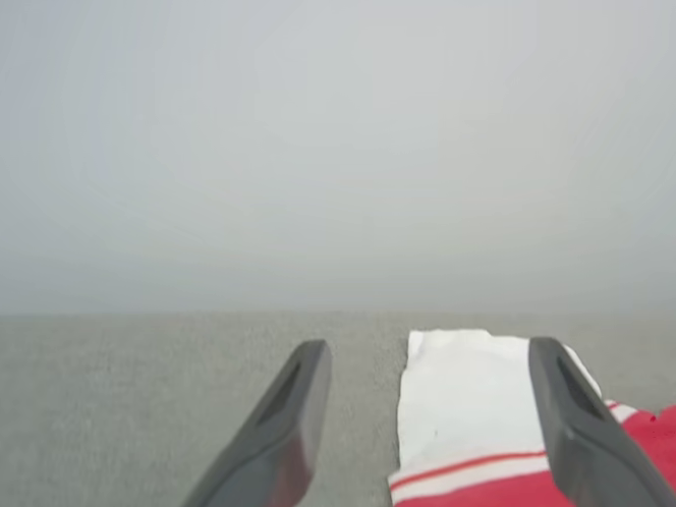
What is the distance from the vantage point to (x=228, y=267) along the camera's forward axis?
52.9cm

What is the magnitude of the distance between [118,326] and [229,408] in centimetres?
10.5

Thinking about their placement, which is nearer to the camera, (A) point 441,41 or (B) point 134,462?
(B) point 134,462

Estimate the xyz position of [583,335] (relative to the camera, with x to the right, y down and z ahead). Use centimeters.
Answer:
(19.2, 6.3, 35.8)

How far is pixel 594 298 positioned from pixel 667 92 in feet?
0.900

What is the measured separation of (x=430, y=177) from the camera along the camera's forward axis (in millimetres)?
500

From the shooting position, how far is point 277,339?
0.333 meters

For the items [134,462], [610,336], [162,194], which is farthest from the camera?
[162,194]

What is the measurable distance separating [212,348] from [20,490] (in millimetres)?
118

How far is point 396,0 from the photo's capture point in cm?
41.2

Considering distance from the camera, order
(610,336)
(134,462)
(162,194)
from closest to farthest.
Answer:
(134,462) → (610,336) → (162,194)

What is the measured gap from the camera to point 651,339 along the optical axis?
36.1cm

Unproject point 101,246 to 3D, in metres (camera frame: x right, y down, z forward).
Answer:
(-0.212, -0.004, 0.504)

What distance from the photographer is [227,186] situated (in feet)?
1.590

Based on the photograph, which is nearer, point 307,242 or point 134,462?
point 134,462

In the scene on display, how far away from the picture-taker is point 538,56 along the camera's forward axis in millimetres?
444

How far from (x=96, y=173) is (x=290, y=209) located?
162mm

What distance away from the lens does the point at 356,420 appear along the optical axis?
0.887 feet

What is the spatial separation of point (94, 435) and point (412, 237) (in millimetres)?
359

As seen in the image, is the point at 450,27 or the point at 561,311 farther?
the point at 561,311

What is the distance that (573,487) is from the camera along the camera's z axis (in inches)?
2.78

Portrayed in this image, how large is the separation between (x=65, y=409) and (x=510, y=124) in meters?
0.422

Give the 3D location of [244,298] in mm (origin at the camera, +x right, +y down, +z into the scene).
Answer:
(-95, 49, 552)
